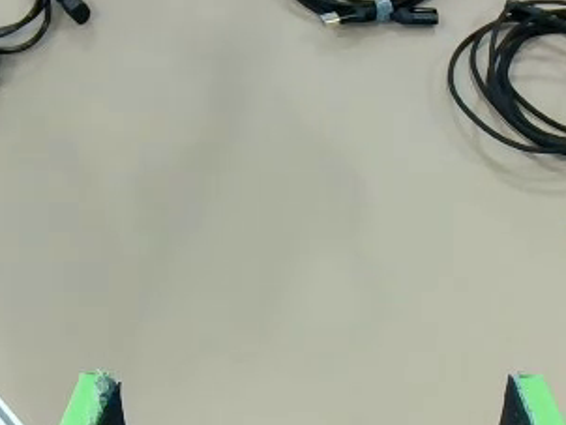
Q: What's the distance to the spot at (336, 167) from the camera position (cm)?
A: It's roughly 49.0 centimetres from the lens.
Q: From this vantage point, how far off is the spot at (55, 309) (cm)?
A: I'd estimate 46.6 centimetres.
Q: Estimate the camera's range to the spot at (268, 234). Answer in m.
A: The spot at (268, 234) sits about 0.474 metres away.
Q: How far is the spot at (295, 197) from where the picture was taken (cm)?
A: Around 48.4 centimetres.
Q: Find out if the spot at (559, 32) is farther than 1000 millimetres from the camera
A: No
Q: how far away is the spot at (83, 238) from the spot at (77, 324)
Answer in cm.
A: That's roughly 6.6 centimetres.
